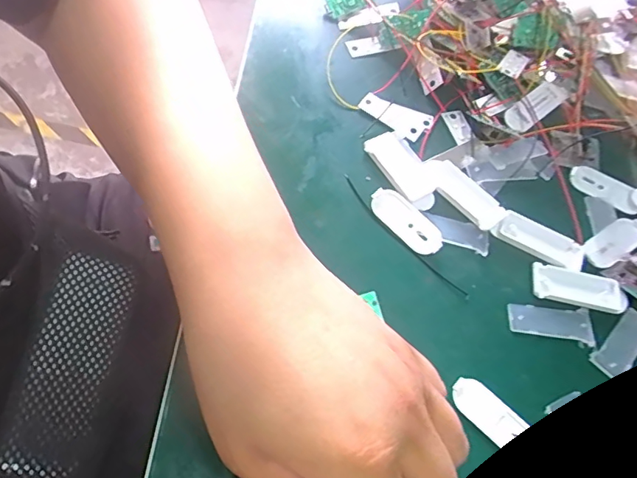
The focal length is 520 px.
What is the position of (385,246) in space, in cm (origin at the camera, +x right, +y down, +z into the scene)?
(4.0, 0.5, 31.7)

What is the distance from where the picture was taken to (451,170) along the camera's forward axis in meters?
0.345

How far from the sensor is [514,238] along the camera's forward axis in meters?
0.331

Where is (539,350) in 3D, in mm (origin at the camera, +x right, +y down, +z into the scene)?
(123, 63, 301)

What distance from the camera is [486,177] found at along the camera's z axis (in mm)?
348

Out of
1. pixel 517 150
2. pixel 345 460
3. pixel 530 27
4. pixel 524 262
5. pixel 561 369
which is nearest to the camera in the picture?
pixel 345 460

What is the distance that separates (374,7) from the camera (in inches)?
15.46

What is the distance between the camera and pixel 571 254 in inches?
13.14

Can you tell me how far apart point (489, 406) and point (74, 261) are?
0.250m

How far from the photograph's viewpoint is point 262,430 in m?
0.184

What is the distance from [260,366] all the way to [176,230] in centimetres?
6.5

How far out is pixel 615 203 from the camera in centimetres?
36.0

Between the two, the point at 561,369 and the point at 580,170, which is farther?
the point at 580,170

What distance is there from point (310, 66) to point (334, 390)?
0.262 metres

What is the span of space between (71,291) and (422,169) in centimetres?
23.2

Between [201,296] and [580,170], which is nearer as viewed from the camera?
[201,296]

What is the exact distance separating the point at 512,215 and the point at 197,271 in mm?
217

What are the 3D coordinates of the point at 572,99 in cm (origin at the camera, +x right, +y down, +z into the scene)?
(18.9, -10.5, 40.3)

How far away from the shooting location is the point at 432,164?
1.135ft

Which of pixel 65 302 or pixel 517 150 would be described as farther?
pixel 517 150

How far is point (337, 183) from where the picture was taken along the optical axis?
330 millimetres

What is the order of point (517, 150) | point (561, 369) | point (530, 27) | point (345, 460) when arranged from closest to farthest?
1. point (345, 460)
2. point (561, 369)
3. point (517, 150)
4. point (530, 27)

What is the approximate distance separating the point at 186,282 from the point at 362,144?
0.604ft
